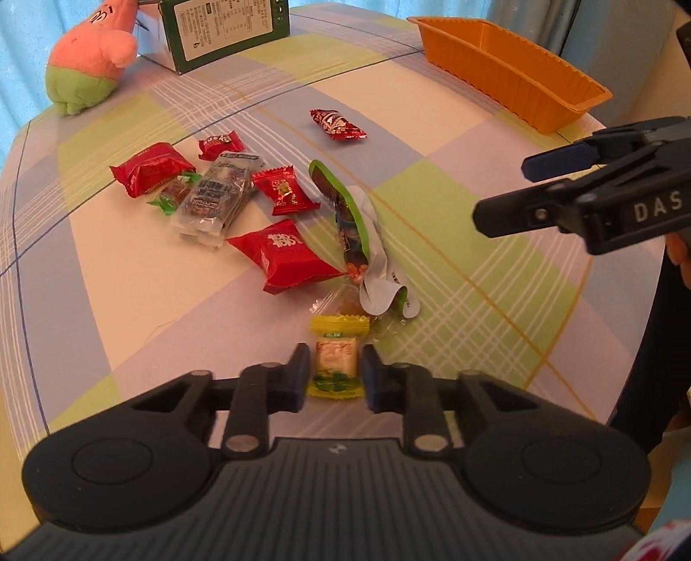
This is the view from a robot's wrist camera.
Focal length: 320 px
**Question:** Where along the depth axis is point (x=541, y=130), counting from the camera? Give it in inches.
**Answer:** 12.0 in

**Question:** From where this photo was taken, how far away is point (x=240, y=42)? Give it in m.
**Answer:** 0.384 m

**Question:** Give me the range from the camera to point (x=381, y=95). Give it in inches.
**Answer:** 12.7 in

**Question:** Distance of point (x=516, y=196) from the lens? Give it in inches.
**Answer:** 4.8 in

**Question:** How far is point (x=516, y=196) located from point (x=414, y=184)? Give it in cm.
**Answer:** 13.2 cm

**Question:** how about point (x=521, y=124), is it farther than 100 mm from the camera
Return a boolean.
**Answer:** true

